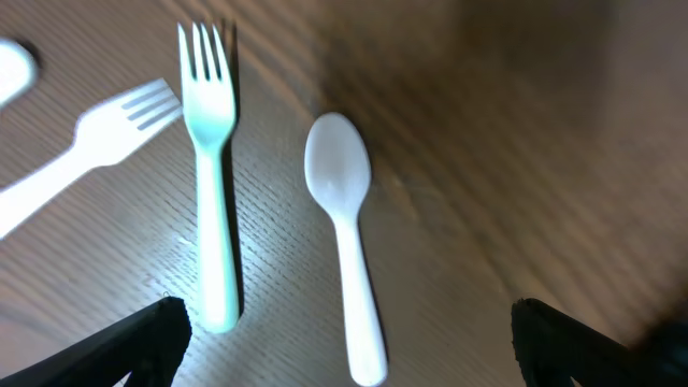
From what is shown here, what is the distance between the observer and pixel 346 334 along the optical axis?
206 mm

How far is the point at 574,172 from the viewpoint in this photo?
0.195 m

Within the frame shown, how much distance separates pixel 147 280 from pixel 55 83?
0.112 m

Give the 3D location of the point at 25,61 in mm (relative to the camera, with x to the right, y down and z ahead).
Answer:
(-156, -64, 168)

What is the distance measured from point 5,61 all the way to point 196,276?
0.455ft

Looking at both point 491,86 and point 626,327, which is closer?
point 491,86

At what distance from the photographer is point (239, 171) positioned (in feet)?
0.610

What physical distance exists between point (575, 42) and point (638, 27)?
0.033 meters

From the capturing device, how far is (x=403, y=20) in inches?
6.91

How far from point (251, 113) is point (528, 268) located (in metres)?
0.180

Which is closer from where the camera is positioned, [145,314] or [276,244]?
[145,314]

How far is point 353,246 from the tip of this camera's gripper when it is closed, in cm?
10.0

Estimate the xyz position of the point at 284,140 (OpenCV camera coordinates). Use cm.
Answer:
(-3.3, -2.8, 18.4)

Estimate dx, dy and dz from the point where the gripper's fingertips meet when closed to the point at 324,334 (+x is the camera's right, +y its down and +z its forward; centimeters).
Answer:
(-1.3, 5.0, 11.1)

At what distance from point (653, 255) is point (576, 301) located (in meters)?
0.052

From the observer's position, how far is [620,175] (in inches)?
7.72

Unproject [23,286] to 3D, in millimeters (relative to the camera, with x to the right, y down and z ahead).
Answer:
(-181, 52, 193)

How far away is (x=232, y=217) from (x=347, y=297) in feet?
0.258

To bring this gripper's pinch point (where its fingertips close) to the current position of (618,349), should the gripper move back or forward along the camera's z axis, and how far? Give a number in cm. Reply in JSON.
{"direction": "back", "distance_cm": 3.1}

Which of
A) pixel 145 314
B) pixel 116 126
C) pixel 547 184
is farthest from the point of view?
pixel 547 184

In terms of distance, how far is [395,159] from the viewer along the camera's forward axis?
0.189 m

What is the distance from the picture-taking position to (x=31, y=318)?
197 mm

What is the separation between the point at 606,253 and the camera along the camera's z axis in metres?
0.205

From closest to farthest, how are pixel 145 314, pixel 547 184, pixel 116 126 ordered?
pixel 145 314, pixel 116 126, pixel 547 184

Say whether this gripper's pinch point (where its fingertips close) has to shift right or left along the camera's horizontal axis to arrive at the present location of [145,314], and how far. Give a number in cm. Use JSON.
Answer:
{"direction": "left", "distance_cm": 4.6}

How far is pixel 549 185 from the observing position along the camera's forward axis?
0.195m
